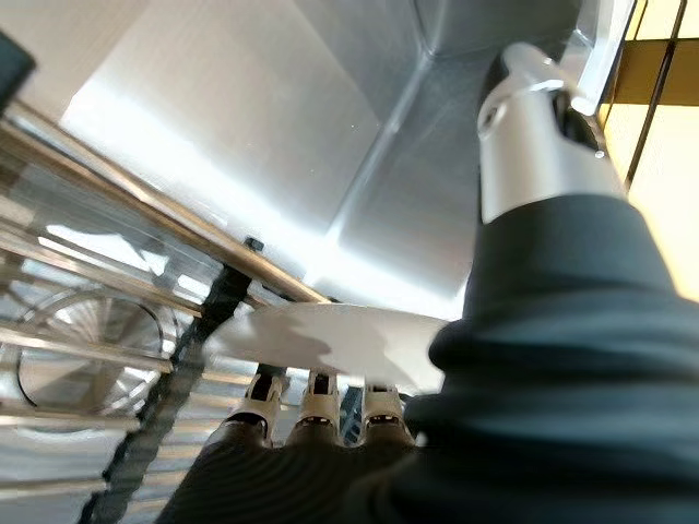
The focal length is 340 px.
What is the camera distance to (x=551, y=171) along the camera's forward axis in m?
0.067

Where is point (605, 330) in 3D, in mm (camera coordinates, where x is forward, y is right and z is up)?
(50, 38, -9)

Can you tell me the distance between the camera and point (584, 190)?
63 mm

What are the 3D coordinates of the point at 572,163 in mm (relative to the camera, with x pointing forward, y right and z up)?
(67, 45, 21)

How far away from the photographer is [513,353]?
5.5cm

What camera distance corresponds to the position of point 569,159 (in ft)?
0.221

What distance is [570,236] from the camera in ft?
0.196

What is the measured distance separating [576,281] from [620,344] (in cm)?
1.1

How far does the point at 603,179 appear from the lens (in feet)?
0.212

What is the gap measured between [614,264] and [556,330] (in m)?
0.016

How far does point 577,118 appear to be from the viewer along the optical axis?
0.234 feet

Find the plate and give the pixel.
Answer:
[329, 333]

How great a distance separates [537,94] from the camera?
2.99 inches

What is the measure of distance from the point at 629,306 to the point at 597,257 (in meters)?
0.010
